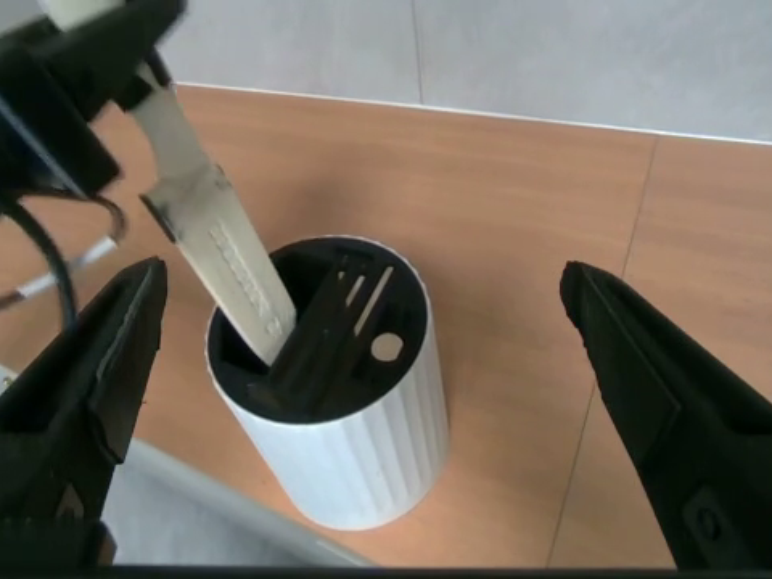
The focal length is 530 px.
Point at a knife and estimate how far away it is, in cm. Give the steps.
Location: (219, 250)
Endpoints: (166, 234), (236, 195)
Size in the image = sqrt((236 - 166)^2 + (234 - 195)^2) = 80 px
Physical size: about 4.5 cm
Distance = focal length * physical size / size in the image = 530 * 4.5 / 80 = 29.8 cm
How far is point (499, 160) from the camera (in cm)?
71.1
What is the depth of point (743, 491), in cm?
7.1
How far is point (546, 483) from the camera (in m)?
0.44
